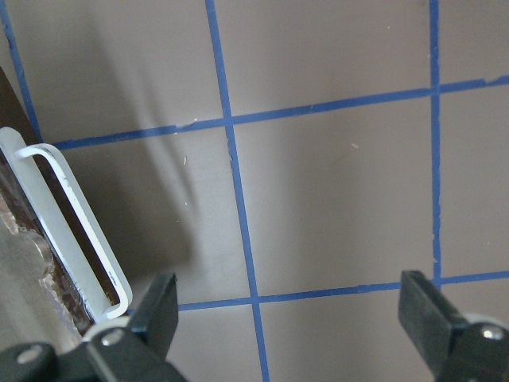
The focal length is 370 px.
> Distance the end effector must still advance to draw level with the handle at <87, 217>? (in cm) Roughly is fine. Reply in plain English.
Ignoring sideways offset, the handle at <87, 217> is ahead of the fingertips along the gripper's axis by 15 cm.
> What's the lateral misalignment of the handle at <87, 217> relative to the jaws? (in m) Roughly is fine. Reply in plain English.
The off-center distance of the handle at <87, 217> from the gripper centerline is 0.16 m to the left.
